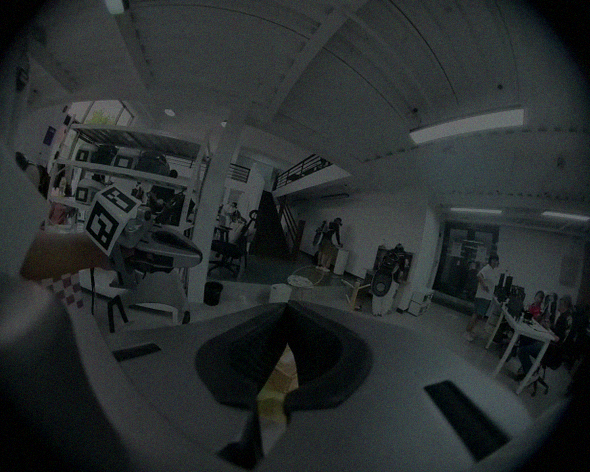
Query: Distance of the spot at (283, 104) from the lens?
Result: Approximately 1.55 m
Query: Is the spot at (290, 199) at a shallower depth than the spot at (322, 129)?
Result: No
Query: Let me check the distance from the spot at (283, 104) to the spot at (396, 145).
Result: Approximately 1.84 m
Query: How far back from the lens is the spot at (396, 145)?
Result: Approximately 1.80 m
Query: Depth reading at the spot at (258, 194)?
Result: Approximately 3.90 m
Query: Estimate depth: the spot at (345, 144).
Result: Approximately 2.21 m
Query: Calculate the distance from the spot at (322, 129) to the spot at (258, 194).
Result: Approximately 2.49 m
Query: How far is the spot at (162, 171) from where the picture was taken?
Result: Approximately 1.10 m
